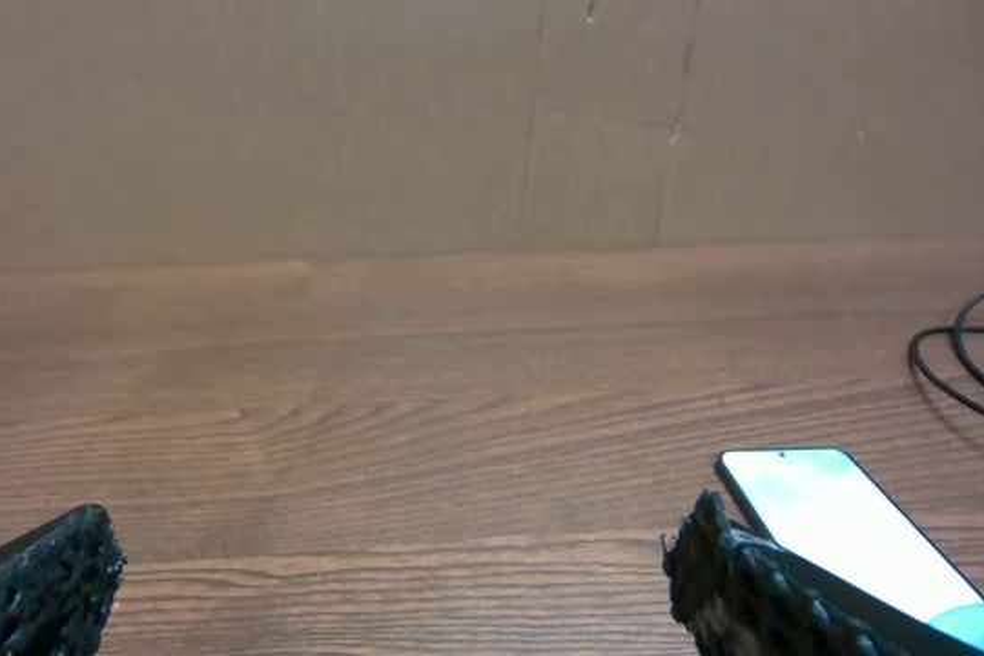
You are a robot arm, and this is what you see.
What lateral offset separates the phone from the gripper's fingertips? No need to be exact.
That's 22 cm to the right.

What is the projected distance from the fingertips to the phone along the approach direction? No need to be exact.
Still 17 cm.

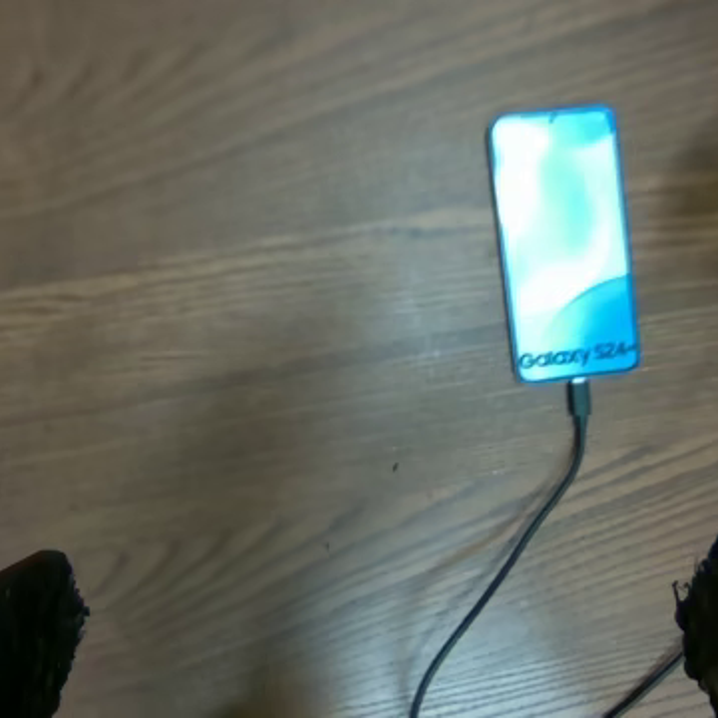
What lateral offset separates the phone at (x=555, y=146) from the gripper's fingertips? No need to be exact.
That's 9 cm to the right.

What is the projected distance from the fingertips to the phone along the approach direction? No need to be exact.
Still 33 cm.

